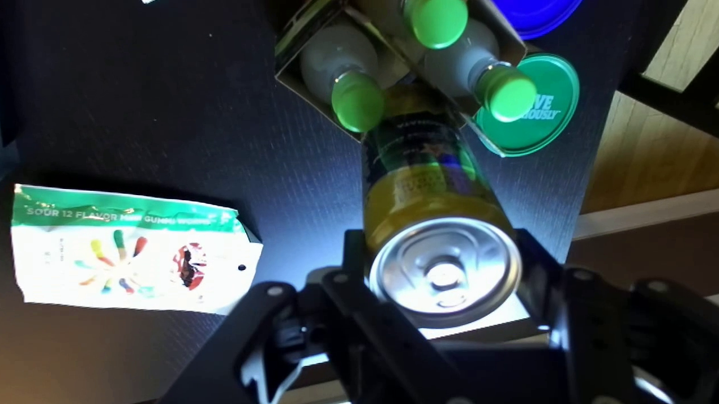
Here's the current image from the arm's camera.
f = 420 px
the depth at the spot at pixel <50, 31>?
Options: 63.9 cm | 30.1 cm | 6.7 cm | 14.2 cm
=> 30.1 cm
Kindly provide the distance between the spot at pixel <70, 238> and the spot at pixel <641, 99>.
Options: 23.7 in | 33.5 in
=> 33.5 in
